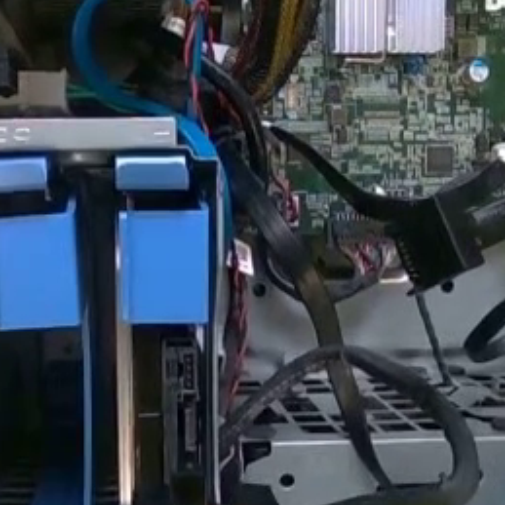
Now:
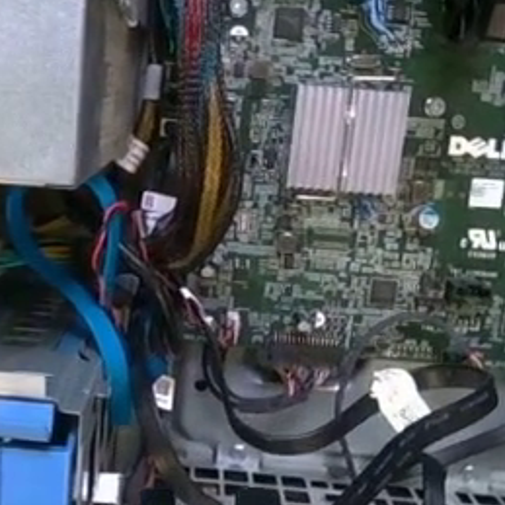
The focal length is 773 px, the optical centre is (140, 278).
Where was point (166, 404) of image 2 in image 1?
[247, 269]
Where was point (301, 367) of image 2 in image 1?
[368, 246]
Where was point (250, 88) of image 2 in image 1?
out of view
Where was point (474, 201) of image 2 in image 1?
out of view
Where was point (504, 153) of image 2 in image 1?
out of view
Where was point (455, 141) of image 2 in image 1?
out of view
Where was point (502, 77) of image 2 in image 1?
out of view
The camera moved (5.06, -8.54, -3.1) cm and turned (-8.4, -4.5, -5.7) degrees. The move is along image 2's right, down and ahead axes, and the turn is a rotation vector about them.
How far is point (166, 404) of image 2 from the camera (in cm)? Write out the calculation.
Same point in image 1: (247, 269)
Lens distortion: small
With the camera's turn undone = (247, 269) rotated by (8.4, 4.5, 5.7) degrees = (317, 168)
Shift in y = 168 − 404 = -236 px
Pixels from centre = 168 − 278 = -110 px
Depth = (focal length × move down − pixels from centre × move ahead) / shift = (773 × (-8.54) − (-110) × (-3.1)) / (-236) = (-6601.42 − 341) / (-236) = -6942.42 / (-236) = 29.4 cm
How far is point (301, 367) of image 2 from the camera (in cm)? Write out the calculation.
Same point in image 1: (368, 246)
Lens distortion: small
With the camera's turn undone = (368, 246) rotated by (8.4, 4.5, 5.7) degrees = (448, 156)
Shift in y = 156 − 367 = -211 px
Pixels from centre = 156 − 278 = -122 px
Depth = (focal length × move down − pixels from centre × move ahead) / shift = (773 × (-8.54) − (-122) × (-3.1)) / (-211) = (-6601.42 − 378.2) / (-211) = -6979.62 / (-211) = 33.1 cm
